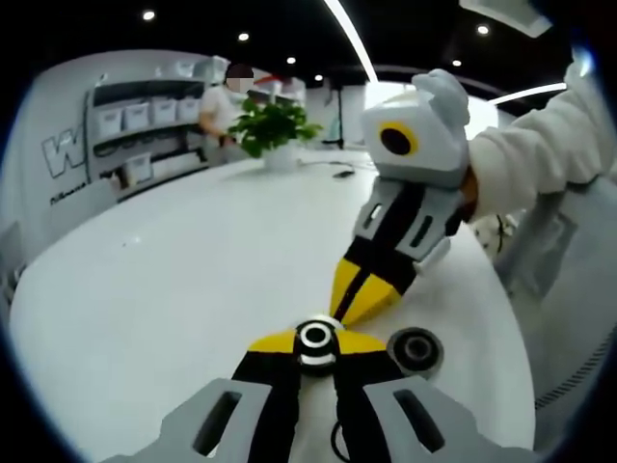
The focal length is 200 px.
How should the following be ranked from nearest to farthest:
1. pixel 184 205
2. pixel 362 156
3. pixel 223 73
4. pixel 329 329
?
pixel 329 329 < pixel 184 205 < pixel 362 156 < pixel 223 73

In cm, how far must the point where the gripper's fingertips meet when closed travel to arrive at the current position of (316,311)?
5.0

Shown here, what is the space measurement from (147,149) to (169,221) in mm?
2369

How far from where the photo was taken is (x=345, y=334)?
100 millimetres

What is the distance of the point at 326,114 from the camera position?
4.46 meters

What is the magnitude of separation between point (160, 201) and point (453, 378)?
76.0cm

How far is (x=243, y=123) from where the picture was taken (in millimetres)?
645

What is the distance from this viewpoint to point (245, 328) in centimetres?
14.8

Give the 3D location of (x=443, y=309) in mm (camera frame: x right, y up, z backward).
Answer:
(122, -67, -154)

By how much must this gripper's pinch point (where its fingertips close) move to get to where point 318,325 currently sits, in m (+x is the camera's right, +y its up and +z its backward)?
(0.000, 0.004, -0.003)

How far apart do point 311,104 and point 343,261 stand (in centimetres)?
551.6

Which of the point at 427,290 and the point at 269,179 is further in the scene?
the point at 269,179

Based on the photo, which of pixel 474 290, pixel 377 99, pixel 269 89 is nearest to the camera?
pixel 474 290

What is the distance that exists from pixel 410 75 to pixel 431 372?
5.75 metres

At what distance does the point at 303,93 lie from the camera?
155.82 inches

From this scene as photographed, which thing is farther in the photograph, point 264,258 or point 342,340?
point 264,258

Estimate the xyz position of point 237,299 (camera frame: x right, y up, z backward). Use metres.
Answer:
(-0.070, -0.058, -0.176)

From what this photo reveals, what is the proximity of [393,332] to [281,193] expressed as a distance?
41.6cm

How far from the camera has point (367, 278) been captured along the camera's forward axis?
5.19 inches

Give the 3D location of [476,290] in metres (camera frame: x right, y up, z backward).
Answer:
(0.180, -0.059, -0.167)

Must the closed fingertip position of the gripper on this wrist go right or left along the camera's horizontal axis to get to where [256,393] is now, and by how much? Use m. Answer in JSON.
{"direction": "left", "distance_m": 0.023}

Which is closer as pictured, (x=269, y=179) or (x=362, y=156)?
(x=269, y=179)

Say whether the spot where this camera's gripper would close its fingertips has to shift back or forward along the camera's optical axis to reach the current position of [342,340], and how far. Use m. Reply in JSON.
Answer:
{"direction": "back", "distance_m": 0.021}

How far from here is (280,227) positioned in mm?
314

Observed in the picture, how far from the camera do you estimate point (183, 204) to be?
455 millimetres

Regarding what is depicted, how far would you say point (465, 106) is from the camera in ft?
0.28

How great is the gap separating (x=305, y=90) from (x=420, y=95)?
5273mm
